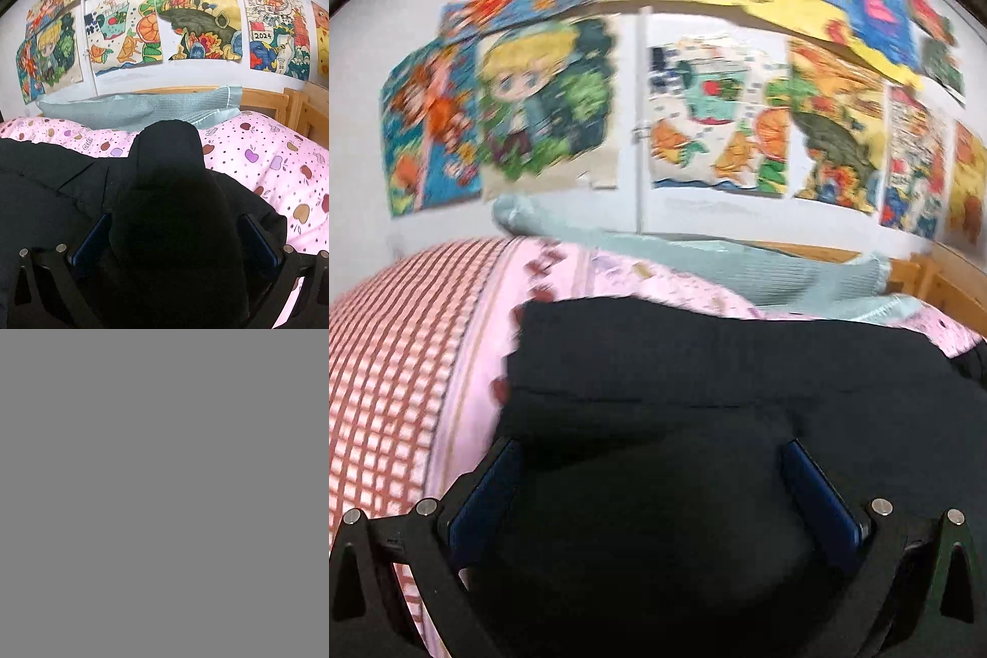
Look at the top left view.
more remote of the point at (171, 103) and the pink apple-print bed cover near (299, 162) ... The point at (171, 103).
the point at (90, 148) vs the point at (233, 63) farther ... The point at (233, 63).
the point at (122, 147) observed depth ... 237 mm.
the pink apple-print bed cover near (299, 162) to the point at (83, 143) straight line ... 339 mm.
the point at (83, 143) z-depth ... 271 mm.
